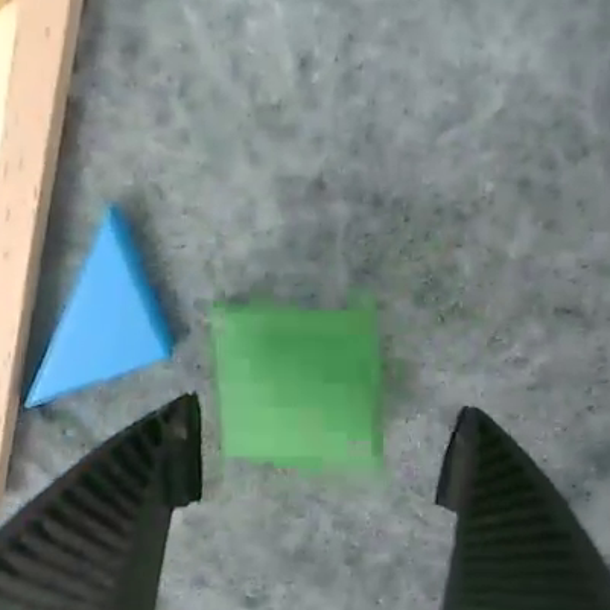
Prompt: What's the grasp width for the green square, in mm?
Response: 34

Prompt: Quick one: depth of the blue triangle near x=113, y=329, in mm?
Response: 143

